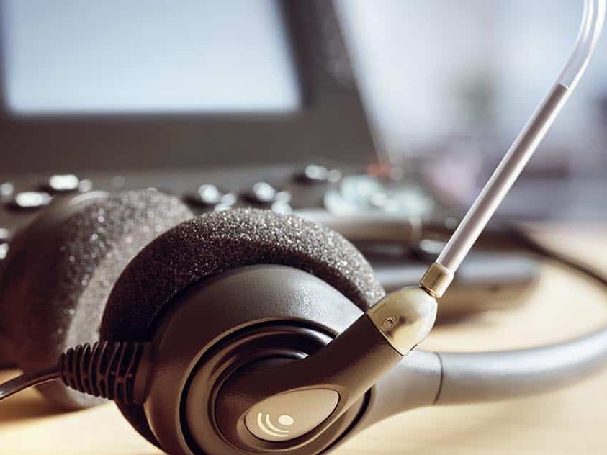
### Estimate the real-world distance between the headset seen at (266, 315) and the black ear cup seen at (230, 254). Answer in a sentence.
The 3D distance between the headset seen at (266, 315) and the black ear cup seen at (230, 254) comes to 1.8 cm.

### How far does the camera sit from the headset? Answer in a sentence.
Seen from the camera, the headset lies at a depth of 26.3 cm.

